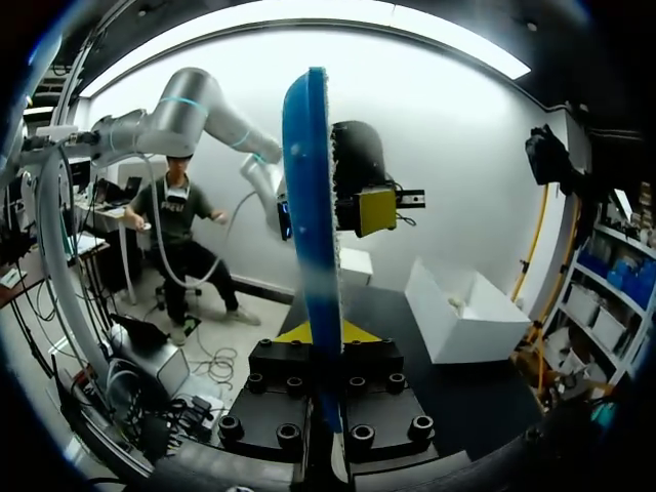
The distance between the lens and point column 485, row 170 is 4.4 feet.
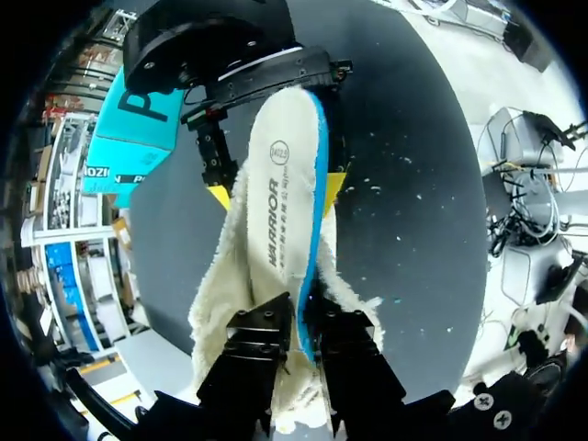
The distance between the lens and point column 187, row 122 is 0.4 feet.
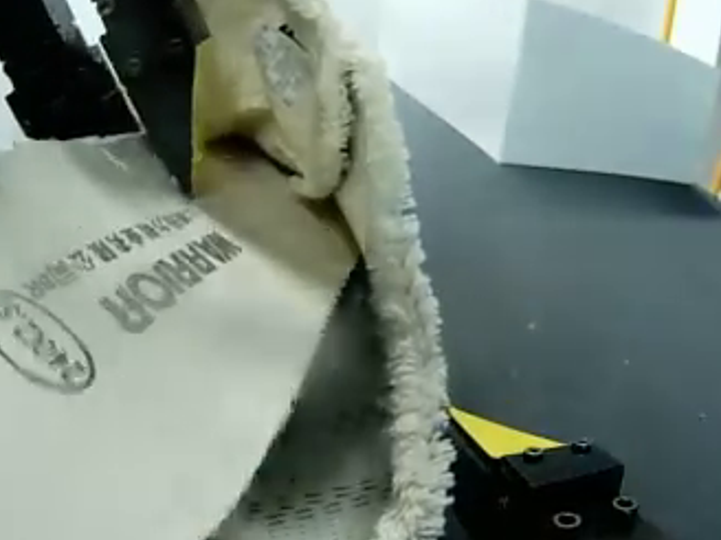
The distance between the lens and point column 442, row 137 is 1.3 feet.
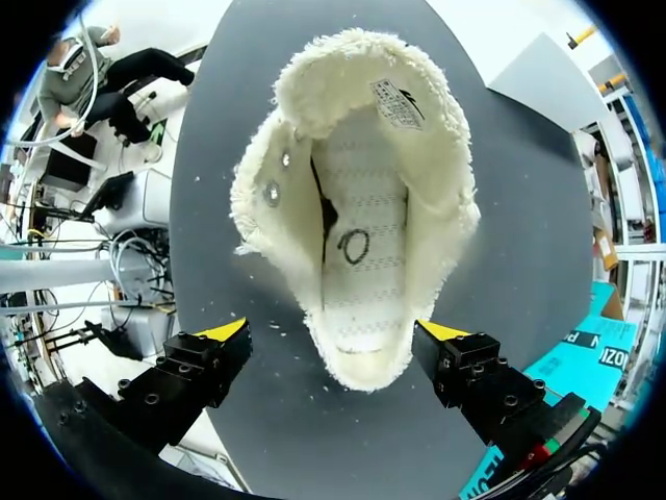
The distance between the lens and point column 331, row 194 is 0.5 feet.
